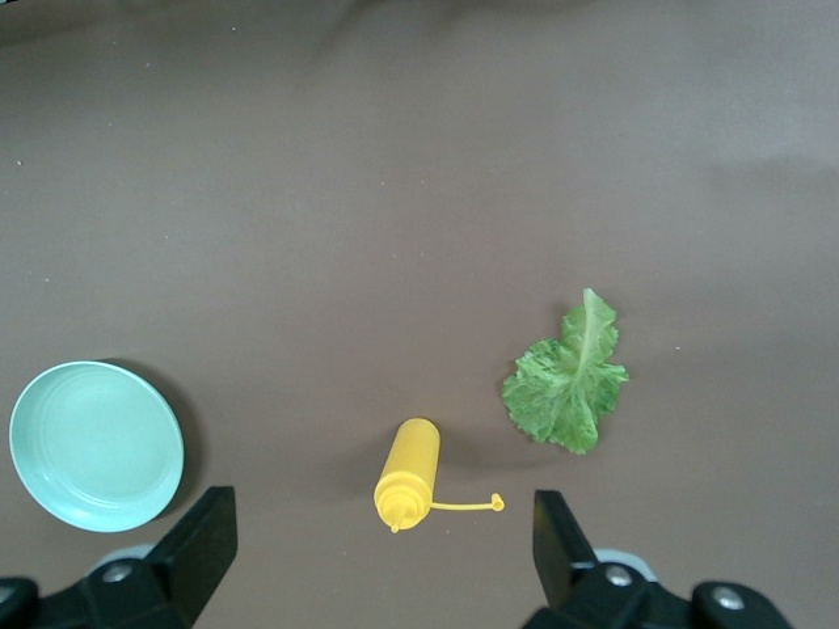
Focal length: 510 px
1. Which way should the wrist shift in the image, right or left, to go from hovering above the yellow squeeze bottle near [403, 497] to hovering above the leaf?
Right.
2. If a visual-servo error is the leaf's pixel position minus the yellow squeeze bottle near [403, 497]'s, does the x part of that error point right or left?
Right.
